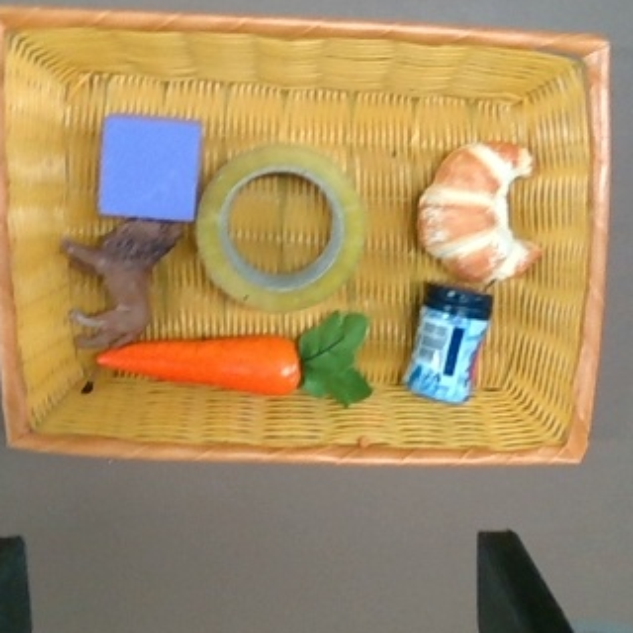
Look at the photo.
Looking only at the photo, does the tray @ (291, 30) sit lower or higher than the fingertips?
higher

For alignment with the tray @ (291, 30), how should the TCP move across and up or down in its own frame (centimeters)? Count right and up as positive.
(0.6, 16.8)

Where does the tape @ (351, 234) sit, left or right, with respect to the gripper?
right

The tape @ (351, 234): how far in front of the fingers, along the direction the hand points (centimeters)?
34.7

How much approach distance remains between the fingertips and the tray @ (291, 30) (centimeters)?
32.8

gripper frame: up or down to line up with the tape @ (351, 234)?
up

